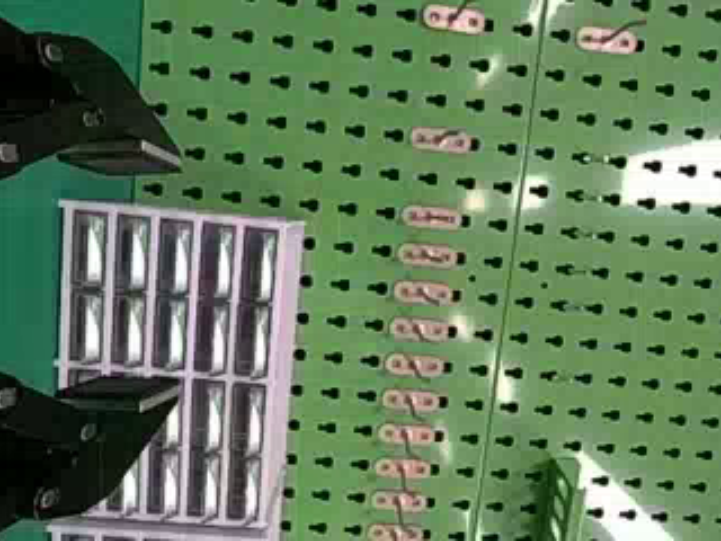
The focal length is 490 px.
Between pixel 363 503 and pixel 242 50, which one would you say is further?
pixel 363 503

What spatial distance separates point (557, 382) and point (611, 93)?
1.279 feet

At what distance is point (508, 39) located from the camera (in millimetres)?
607

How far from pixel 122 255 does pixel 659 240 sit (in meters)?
0.654

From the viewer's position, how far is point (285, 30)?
60.6 cm

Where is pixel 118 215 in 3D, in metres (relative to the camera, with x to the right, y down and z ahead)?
(-0.234, -0.053, 0.482)

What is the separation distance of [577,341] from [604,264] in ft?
0.362

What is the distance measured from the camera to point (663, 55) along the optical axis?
60.6 centimetres

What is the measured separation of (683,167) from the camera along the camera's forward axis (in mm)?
645

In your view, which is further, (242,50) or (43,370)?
(242,50)

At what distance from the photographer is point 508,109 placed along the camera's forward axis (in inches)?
24.74

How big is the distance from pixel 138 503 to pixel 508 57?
2.202 feet

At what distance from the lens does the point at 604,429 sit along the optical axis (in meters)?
0.665

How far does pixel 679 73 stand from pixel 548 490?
586 millimetres

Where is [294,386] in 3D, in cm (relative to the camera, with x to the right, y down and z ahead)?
(-9.0, 15.9, 66.9)

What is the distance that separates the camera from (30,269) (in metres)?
0.455

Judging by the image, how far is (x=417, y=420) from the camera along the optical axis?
66.5 cm

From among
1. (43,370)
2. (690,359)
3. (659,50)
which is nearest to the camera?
(43,370)

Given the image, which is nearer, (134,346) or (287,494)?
(134,346)

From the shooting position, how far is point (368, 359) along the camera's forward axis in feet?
2.197

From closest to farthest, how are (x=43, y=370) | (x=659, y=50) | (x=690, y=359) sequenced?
(x=43, y=370) → (x=659, y=50) → (x=690, y=359)

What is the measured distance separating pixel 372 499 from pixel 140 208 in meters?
0.485

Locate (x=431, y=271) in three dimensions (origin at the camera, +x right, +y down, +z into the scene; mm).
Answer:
(95, 2, 641)
